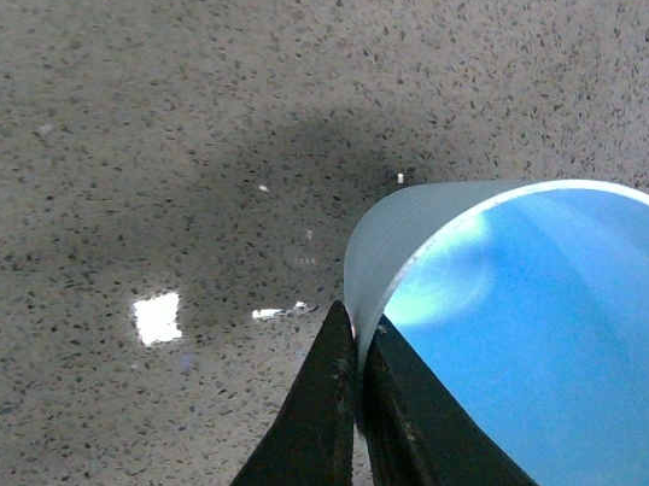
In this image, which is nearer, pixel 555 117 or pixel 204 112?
pixel 204 112

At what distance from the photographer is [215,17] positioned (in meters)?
0.170

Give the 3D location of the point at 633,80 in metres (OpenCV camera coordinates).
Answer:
(0.136, -0.072, 0.214)

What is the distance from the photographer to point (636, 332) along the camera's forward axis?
119 mm

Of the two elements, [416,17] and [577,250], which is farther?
[416,17]

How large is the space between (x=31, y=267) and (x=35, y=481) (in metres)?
0.080

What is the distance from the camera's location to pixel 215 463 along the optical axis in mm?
189

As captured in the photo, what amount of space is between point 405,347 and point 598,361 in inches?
2.82

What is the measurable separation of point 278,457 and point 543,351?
10.8cm

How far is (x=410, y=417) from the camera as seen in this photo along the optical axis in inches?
2.72

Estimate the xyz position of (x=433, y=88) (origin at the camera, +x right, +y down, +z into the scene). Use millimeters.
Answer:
(43, -62, 193)

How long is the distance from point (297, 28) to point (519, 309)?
127 mm

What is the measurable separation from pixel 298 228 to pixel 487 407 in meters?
0.090

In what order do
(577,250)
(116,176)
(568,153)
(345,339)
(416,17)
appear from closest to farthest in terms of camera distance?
(345,339)
(577,250)
(116,176)
(416,17)
(568,153)

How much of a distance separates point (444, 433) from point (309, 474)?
20 mm

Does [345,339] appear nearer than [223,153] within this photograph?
Yes

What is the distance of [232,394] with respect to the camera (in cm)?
18.7

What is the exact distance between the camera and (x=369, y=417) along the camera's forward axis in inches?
3.29

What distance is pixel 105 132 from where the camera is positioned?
16.6 cm

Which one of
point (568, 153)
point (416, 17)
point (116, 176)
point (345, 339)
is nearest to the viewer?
point (345, 339)

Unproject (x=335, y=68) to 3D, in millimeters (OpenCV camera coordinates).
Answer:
(4, -67, 183)

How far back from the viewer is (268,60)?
0.176m

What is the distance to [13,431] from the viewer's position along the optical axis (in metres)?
0.169
